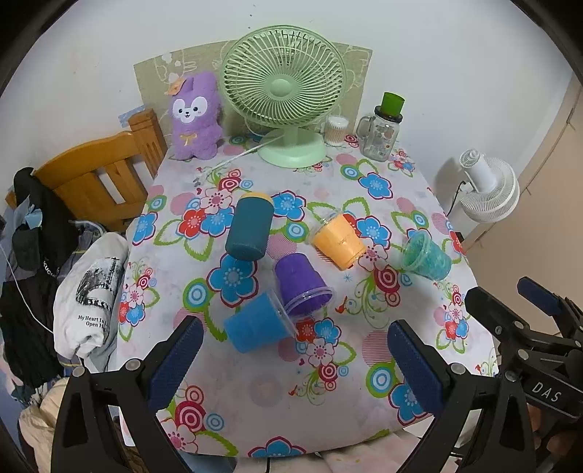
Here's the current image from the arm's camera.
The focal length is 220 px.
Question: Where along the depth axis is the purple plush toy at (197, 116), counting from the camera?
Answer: 41 cm.

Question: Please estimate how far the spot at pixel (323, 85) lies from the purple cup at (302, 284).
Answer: 31 cm.

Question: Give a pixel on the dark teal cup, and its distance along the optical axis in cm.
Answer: (250, 227), 34 cm

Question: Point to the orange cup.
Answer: (339, 242)

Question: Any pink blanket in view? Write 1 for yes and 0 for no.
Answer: 0

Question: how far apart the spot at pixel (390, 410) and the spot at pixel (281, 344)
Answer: 20 cm.

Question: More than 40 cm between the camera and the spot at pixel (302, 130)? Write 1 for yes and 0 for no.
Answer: 1

